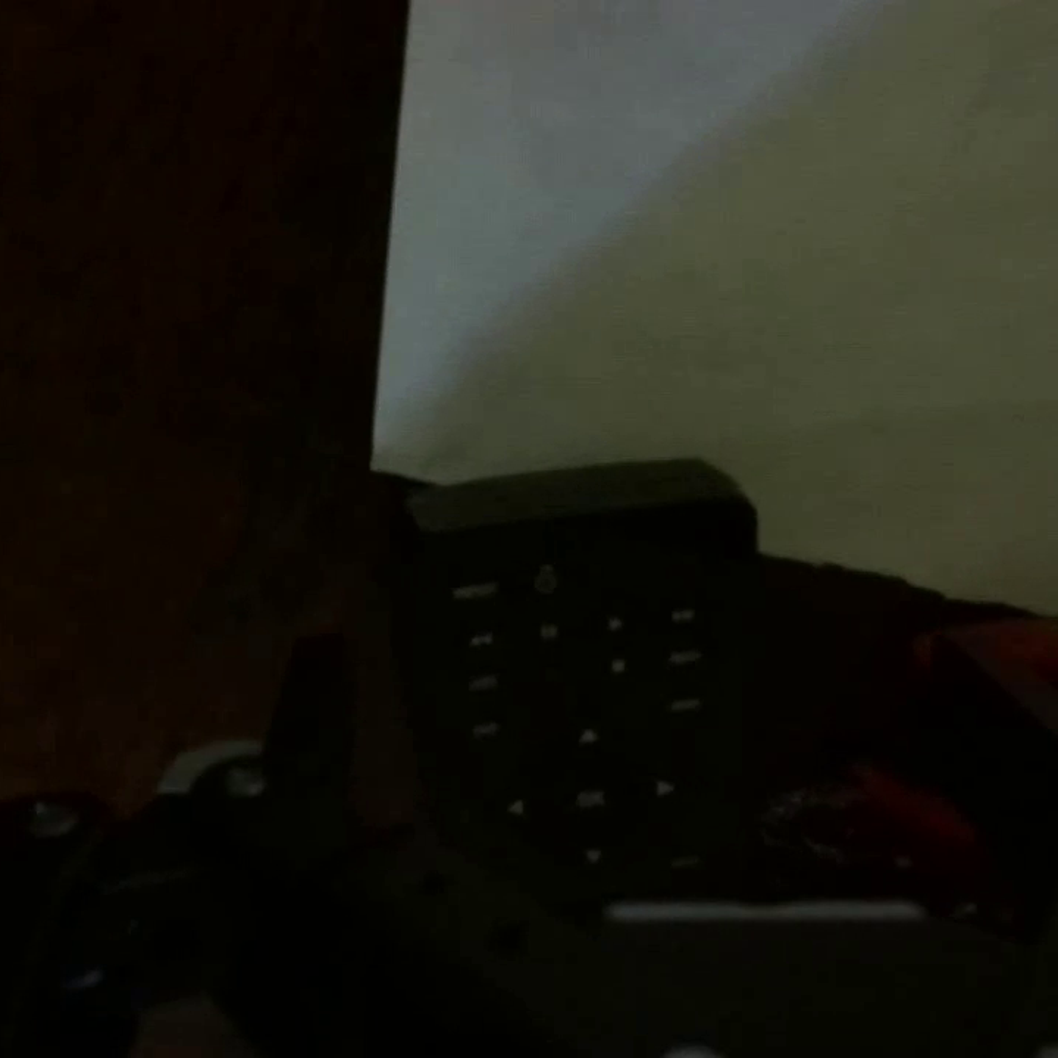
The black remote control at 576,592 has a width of 5.5 cm.
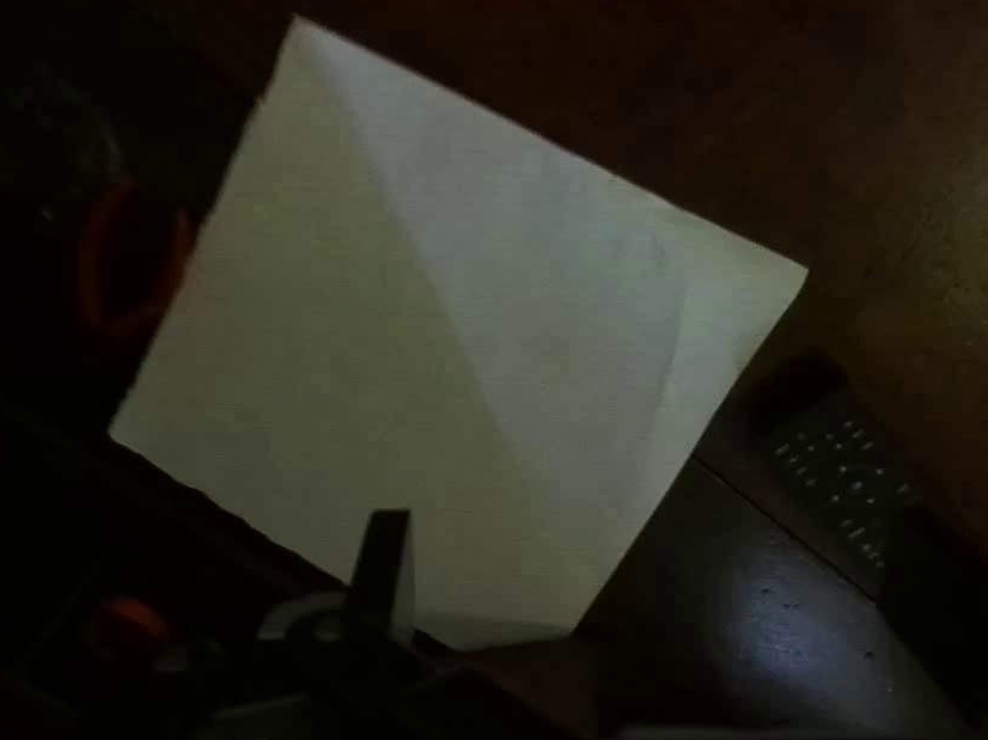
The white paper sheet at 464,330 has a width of 26.8 cm.
